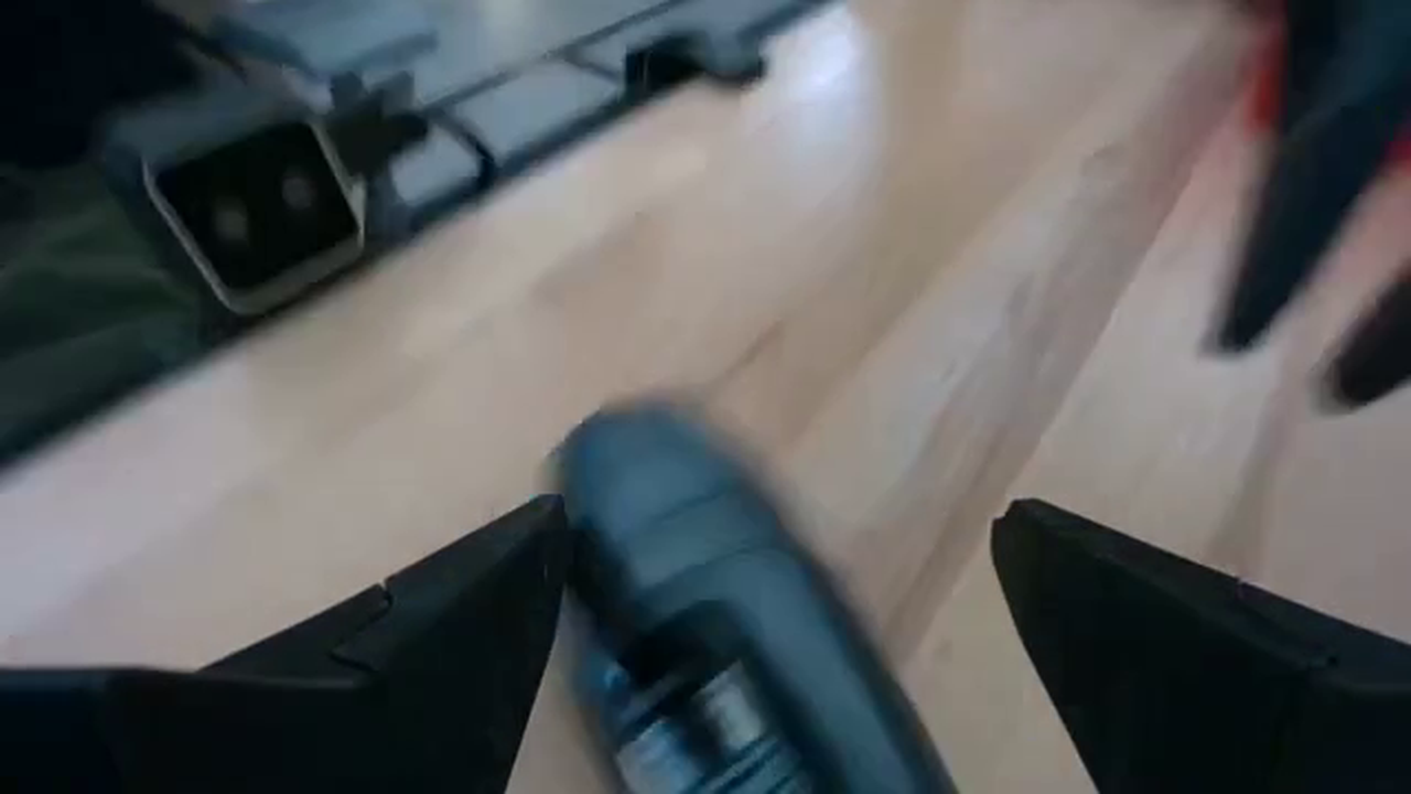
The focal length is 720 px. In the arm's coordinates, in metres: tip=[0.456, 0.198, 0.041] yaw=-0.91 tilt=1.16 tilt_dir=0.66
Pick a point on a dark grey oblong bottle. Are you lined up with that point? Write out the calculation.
Dark grey oblong bottle: pixel (706, 629)
Going straight down, the gripper lands at: (779, 525)
Offset right in the image ≈ -0.011 m
Offset up in the image ≈ -0.019 m
Image right, in the arm's axes = (cos(yaw), sin(yaw)) = (cos(-0.91), sin(-0.91)) = (0.614, -0.790)
Image up, in the arm's axes = (-sin(yaw), cos(yaw)) = (0.790, 0.614)
Move = offset right × image right + offset up × image up = -0.011 × (0.614, -0.790) + (-0.019) × (0.790, 0.614) = (-0.022, -0.003) m
Goal = tip + move = (0.456, 0.198) + (-0.022, -0.003) = (0.434, 0.195) m
Length of the move = √((-0.022)² + (-0.003)²) = 0.022 m
Lined up (within 0.02 m)? 0.022 ≥ 0.02, so no
